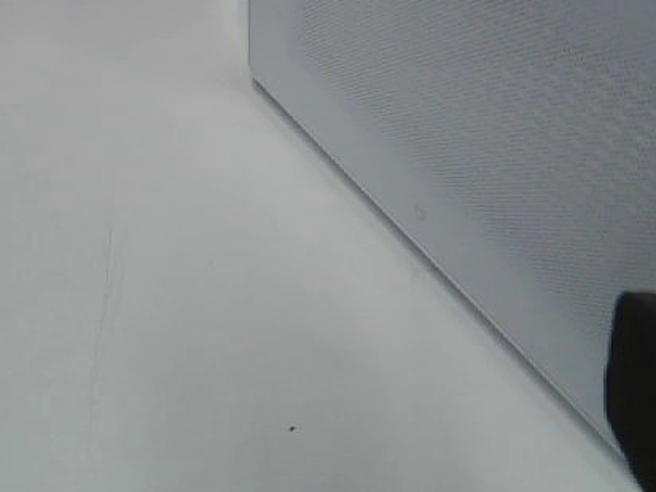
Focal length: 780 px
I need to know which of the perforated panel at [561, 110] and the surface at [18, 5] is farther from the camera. The surface at [18, 5].
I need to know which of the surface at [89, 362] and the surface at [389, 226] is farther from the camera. The surface at [389, 226].
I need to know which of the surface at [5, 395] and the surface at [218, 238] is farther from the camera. The surface at [218, 238].
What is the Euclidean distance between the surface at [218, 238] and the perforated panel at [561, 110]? 22 cm.
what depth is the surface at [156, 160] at 49 cm.
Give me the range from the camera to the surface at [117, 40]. 55 cm.
